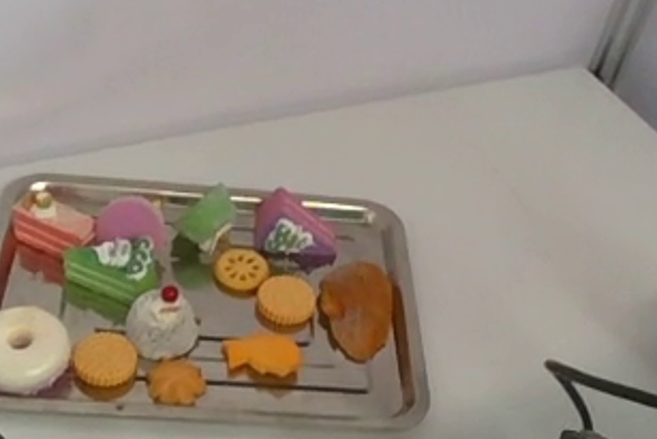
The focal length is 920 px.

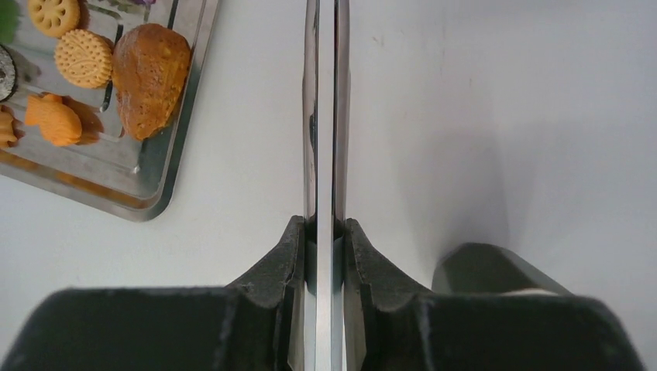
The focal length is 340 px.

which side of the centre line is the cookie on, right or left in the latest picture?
left
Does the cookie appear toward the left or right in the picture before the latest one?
left
